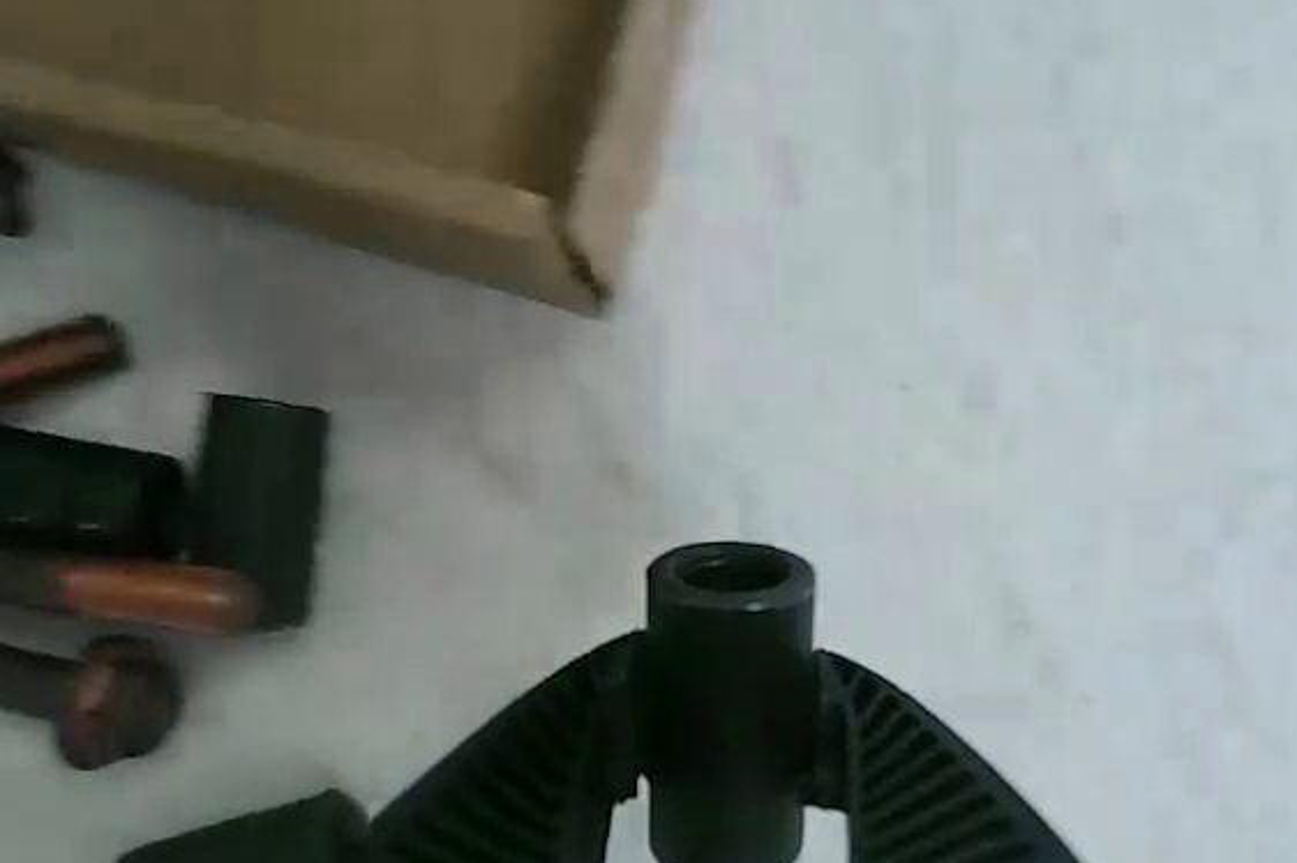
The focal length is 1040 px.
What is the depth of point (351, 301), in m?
0.17
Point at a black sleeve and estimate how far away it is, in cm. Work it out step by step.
Pixel: (728, 751)
Edge pixels: (642, 715), (818, 715)
Apparent size = 818 − 642 = 176 px
Physical size ≈ 2.0 cm
Depth = focal length × physical size / apparent size = 1040 × 2.0 / 176 = 11.8 cm
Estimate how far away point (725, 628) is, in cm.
10.9
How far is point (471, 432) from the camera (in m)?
0.17
